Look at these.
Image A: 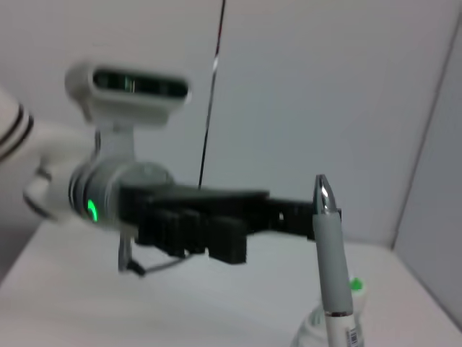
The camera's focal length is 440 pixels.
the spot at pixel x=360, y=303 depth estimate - 31.3 centimetres
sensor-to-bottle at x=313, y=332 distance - 32.7 centimetres
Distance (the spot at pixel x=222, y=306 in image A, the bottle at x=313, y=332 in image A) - 25.0 centimetres
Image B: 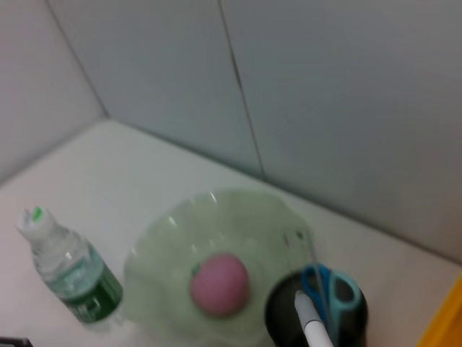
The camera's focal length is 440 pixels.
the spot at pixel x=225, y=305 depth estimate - 46.1 centimetres
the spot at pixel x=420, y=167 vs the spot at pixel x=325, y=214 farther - the spot at pixel x=325, y=214
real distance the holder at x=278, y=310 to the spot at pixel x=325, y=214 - 20.8 centimetres
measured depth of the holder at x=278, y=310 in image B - 38.5 centimetres
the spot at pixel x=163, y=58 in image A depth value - 66.8 centimetres
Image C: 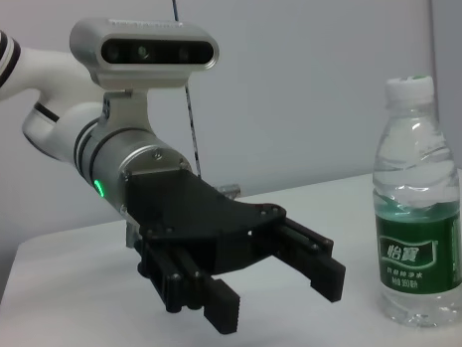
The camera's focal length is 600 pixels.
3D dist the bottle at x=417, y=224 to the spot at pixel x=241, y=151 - 45.2 centimetres
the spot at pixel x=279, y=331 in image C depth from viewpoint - 45.0 centimetres
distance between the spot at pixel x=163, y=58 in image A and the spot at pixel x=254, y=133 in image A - 18.6 centimetres
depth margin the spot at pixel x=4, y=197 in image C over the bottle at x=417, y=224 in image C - 36.4 centimetres
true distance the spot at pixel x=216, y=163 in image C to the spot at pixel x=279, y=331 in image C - 41.2 centimetres
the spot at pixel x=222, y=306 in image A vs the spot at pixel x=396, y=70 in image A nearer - the spot at pixel x=222, y=306 in image A
